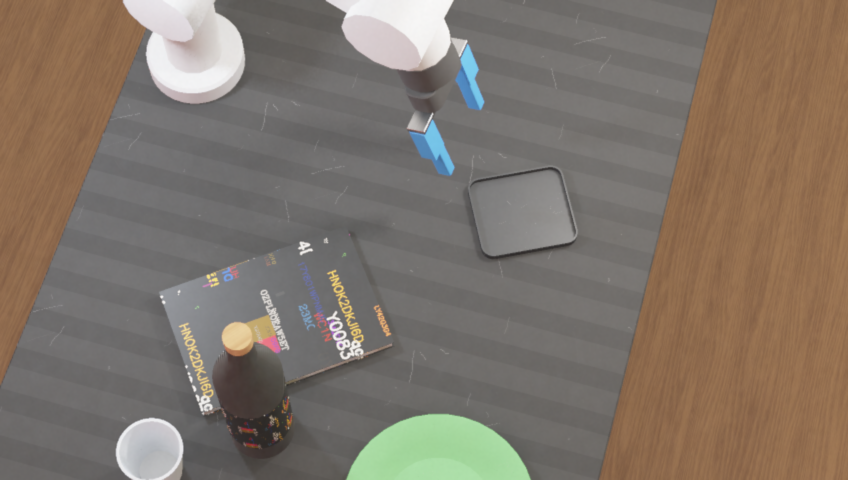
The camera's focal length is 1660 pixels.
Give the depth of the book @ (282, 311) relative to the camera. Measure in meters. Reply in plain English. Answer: Roughly 2.00 m from the viewpoint.
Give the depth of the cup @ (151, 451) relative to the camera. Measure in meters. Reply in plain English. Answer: Roughly 1.93 m from the viewpoint.
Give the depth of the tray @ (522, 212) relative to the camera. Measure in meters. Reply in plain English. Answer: Roughly 2.06 m from the viewpoint.
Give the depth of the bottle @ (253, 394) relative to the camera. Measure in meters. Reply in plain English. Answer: Roughly 1.75 m from the viewpoint.
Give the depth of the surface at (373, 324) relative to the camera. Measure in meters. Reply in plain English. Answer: Roughly 1.99 m from the viewpoint.
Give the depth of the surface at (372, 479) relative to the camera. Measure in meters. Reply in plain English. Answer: Roughly 1.92 m from the viewpoint.
